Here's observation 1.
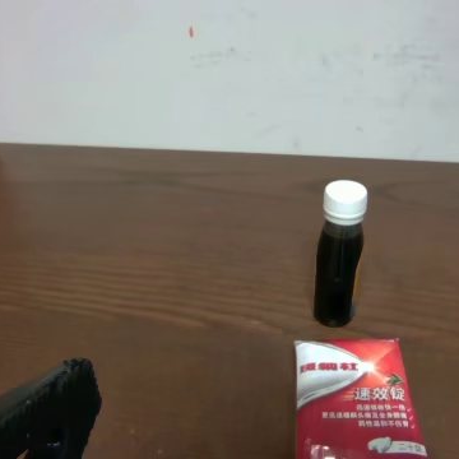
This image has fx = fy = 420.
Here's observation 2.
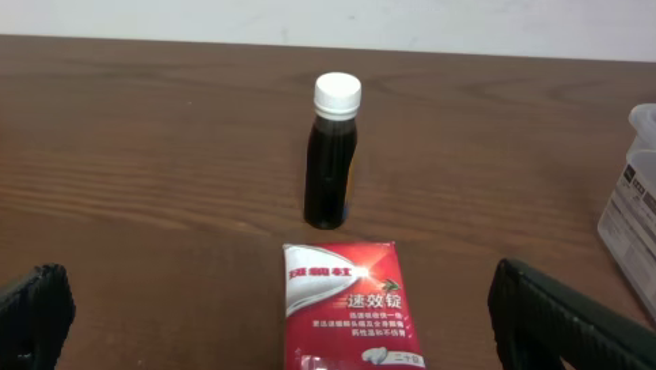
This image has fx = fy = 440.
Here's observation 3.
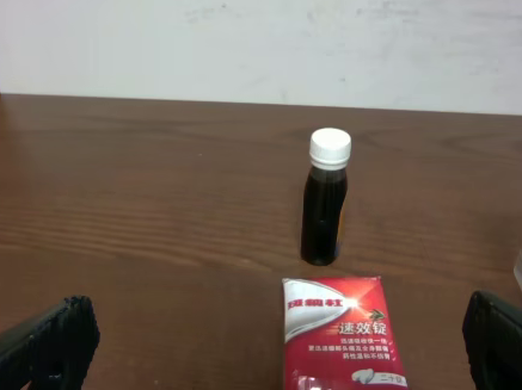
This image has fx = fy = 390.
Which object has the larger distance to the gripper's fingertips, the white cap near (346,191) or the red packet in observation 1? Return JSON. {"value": "white cap"}
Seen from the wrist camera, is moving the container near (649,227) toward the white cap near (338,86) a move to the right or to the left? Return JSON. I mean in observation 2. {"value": "left"}
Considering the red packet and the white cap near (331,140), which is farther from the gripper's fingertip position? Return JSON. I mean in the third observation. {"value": "white cap"}
